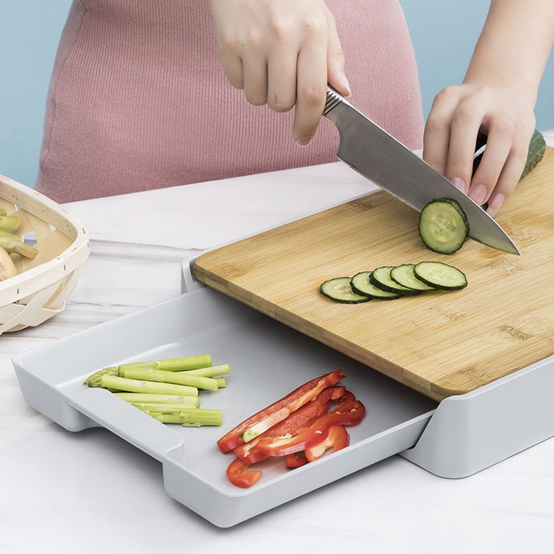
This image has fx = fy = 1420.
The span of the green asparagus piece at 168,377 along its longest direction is 6.9 centimeters.
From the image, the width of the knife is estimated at 3.6 centimeters.
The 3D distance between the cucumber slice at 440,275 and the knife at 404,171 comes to 12.6 centimeters.
